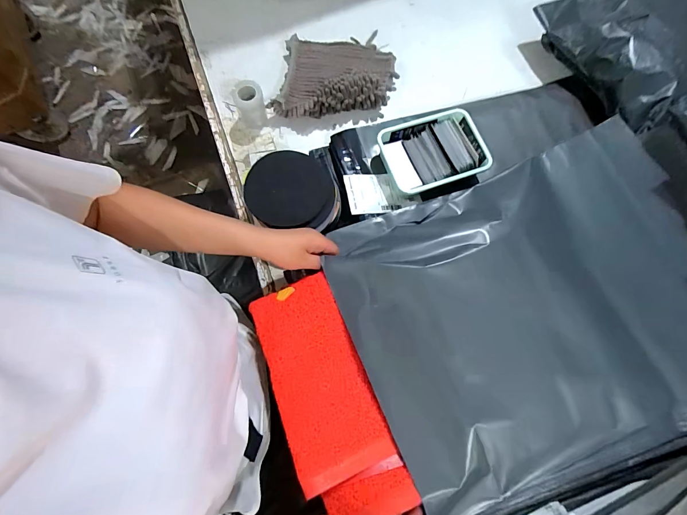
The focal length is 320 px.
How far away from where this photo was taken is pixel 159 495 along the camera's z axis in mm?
219

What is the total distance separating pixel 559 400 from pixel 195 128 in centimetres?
153.2

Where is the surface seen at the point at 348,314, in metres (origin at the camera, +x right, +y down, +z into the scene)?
(0.007, 0.076, 0.434)

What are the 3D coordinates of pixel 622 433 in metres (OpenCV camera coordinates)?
(0.359, 0.226, 0.418)

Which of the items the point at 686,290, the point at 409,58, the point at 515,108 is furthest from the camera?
the point at 409,58

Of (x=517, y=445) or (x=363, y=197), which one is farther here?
(x=363, y=197)

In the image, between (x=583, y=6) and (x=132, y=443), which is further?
(x=583, y=6)

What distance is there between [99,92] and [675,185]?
192.7 centimetres

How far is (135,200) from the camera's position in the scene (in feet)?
1.242

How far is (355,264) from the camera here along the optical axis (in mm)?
441

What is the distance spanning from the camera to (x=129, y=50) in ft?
4.848

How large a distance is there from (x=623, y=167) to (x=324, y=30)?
627 mm

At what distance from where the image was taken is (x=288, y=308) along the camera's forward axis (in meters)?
0.438

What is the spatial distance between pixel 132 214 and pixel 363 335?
31.9cm

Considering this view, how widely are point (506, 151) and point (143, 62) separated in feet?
5.359

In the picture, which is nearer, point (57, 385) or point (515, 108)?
point (57, 385)

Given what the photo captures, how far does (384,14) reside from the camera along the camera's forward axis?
0.702m

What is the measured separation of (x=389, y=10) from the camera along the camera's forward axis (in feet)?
2.299

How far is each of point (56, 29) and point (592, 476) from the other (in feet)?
7.854

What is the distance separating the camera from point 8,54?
1.060 m

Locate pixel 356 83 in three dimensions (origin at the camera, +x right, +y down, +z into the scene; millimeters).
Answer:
(24, -317, 591)

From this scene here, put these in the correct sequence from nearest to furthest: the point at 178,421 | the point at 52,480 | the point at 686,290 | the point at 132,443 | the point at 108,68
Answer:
the point at 52,480
the point at 132,443
the point at 178,421
the point at 686,290
the point at 108,68

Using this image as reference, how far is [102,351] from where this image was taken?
212 mm
